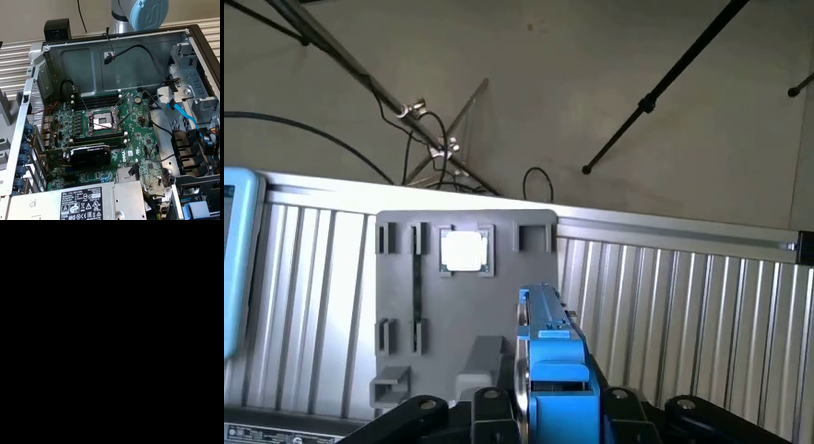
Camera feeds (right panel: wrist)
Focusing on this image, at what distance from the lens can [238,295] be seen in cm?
38.6

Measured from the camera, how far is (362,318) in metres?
0.421

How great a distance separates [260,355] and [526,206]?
354 millimetres

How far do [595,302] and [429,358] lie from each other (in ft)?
0.663

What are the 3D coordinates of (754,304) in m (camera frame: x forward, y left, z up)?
(0.419, -0.276, -0.091)

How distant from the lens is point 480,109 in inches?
50.06

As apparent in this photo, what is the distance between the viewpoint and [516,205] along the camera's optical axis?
1.377ft

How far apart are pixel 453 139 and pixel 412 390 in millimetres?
627

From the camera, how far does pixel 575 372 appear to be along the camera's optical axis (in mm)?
102

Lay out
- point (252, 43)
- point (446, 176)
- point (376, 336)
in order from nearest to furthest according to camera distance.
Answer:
point (376, 336), point (446, 176), point (252, 43)

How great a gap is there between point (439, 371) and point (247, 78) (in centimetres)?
141.3

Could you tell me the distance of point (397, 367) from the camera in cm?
41.1

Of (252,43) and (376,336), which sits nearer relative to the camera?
(376,336)

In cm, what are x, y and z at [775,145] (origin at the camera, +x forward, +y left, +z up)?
(125.6, -90.1, 28.2)

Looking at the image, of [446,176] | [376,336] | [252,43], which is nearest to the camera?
[376,336]

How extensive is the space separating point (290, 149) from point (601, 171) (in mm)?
1095

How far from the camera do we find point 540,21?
1.283 m

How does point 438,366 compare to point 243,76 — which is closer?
point 438,366

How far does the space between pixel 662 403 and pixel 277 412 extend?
1.440 feet

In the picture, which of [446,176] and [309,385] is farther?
[446,176]

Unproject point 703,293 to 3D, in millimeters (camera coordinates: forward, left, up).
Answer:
(421, -216, -79)

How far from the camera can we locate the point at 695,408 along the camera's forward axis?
0.095 metres

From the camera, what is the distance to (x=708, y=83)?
126.9 centimetres
